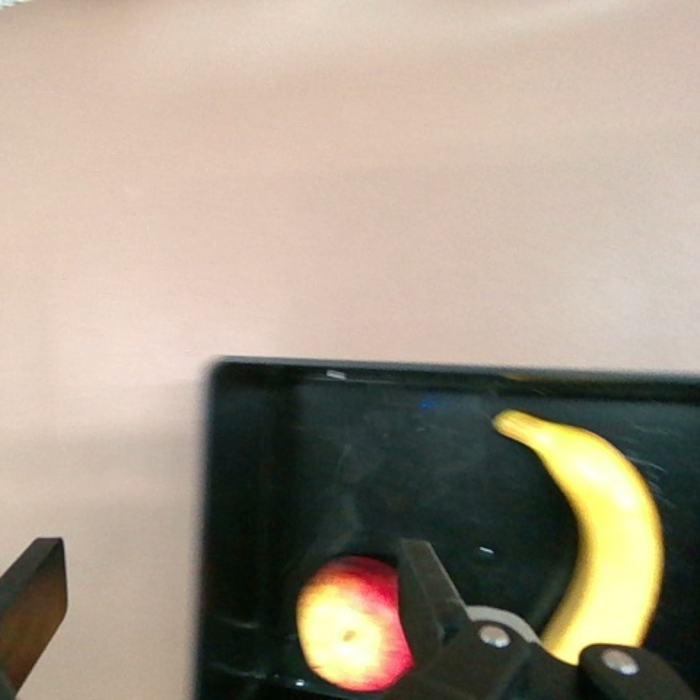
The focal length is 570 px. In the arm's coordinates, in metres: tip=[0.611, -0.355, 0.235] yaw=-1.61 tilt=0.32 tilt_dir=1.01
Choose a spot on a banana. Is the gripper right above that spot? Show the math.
Banana: at (607, 605)
Where the gripper would land: (350, 467)
Offset right in the picture ≈ 0.144 m
Offset up in the picture ≈ -0.066 m
Picture right, in the arm's axes = (cos(yaw), sin(yaw)) = (cos(-1.61), sin(-1.61)) = (-0.039, -0.999)
Picture up, in the arm's axes = (-sin(yaw), cos(yaw)) = (0.999, -0.039)
Move = offset right × picture right + offset up × picture up = 0.144 × (-0.039, -0.999) + (-0.066) × (0.999, -0.039) = (-0.072, -0.141) m
Goal = tip + move = (0.611, -0.355) + (-0.072, -0.141) = (0.539, -0.496) m
Distance to move = √((-0.072)² + (-0.141)²) = 0.158 m
Lined up (within 0.02 m)? 0.158 ≥ 0.02, so no
